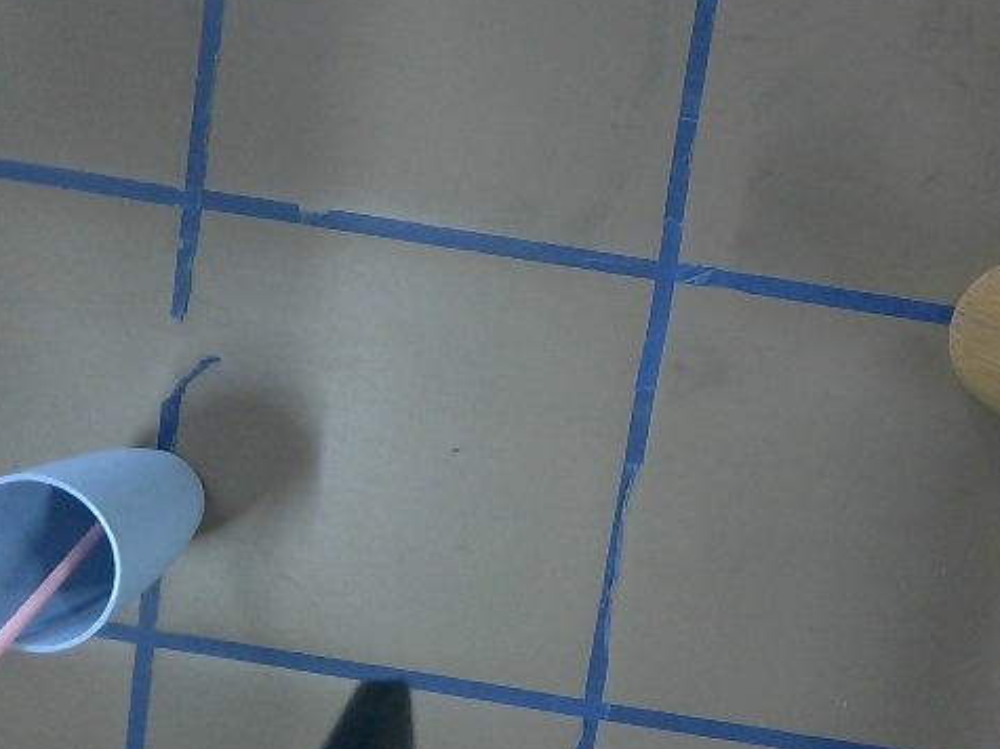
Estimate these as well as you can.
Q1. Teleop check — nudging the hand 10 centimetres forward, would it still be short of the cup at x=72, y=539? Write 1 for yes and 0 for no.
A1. 1

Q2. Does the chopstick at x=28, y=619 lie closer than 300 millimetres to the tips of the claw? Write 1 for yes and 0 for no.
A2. 0

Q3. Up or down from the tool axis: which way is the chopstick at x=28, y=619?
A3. down

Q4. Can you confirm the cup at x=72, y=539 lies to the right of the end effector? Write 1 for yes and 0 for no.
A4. 0

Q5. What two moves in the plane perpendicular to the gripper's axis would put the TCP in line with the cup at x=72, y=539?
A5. 29.5 centimetres left, 7.3 centimetres down

